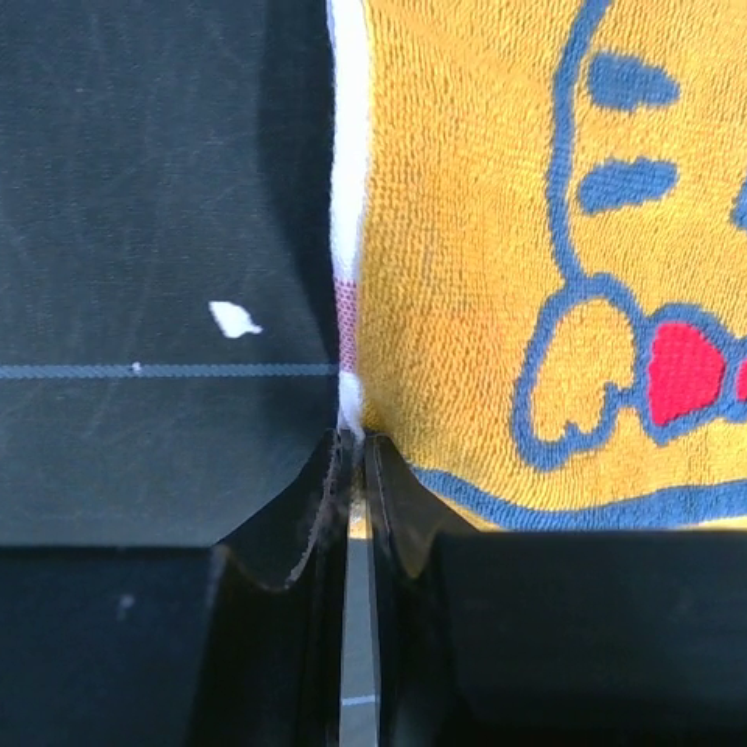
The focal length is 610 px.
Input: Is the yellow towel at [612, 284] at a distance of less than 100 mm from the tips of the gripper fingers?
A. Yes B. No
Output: A
